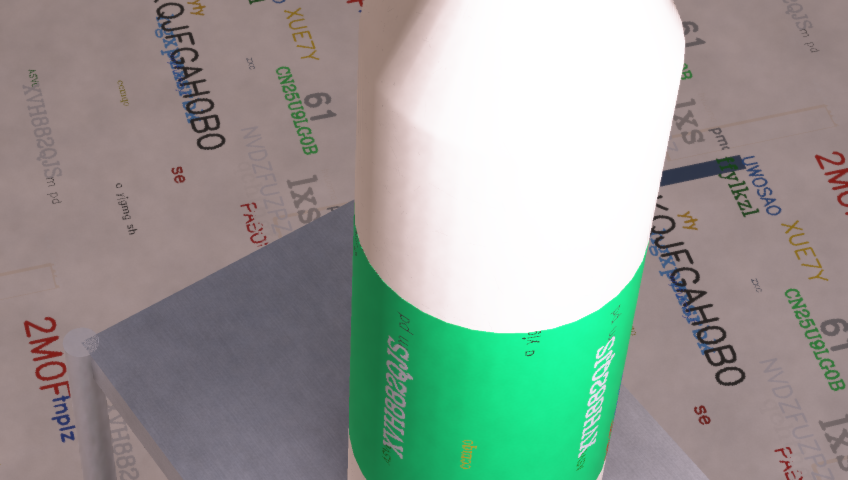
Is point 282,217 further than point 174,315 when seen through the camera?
Yes

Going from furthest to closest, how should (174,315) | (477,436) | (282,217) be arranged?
(282,217), (174,315), (477,436)

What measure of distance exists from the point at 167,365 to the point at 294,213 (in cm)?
74.5

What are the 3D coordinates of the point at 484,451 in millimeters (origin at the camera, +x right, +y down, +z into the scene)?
(19, 65, 681)

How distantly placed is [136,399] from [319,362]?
2.66 inches

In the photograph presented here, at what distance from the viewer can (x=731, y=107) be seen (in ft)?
5.339

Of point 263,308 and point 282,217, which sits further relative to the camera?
point 282,217

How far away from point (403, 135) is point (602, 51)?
0.058m

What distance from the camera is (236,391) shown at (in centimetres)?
80.1

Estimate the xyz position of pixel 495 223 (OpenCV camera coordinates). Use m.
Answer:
(0.019, -0.004, 0.593)

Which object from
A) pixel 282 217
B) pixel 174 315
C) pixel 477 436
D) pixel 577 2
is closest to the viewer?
pixel 577 2

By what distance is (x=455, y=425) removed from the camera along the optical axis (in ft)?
2.205

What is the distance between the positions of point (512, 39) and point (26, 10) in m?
1.153

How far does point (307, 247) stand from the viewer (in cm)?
84.3

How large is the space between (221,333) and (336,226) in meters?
0.066

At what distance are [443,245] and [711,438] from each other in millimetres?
871

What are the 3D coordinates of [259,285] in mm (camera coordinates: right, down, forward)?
(-62, 17, 831)

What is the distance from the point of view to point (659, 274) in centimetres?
153.0

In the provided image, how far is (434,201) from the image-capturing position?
594 millimetres

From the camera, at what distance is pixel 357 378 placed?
702 mm

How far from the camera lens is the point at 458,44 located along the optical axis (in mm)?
563

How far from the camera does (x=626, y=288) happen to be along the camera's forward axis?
2.117 ft

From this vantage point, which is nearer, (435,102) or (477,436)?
(435,102)
